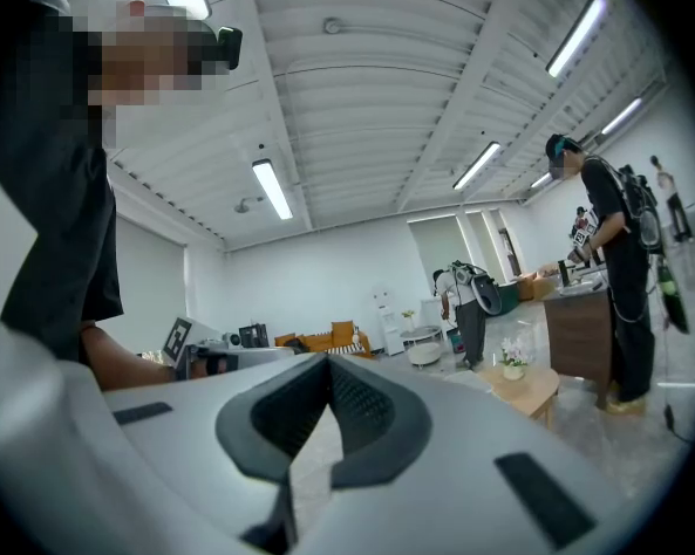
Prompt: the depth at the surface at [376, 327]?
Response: About 3.35 metres

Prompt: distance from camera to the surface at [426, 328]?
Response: About 2.59 metres

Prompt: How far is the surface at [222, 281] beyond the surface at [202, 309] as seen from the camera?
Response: About 0.69 metres

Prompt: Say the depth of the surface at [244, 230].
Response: About 3.00 metres

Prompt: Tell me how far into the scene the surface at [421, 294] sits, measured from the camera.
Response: About 3.53 metres

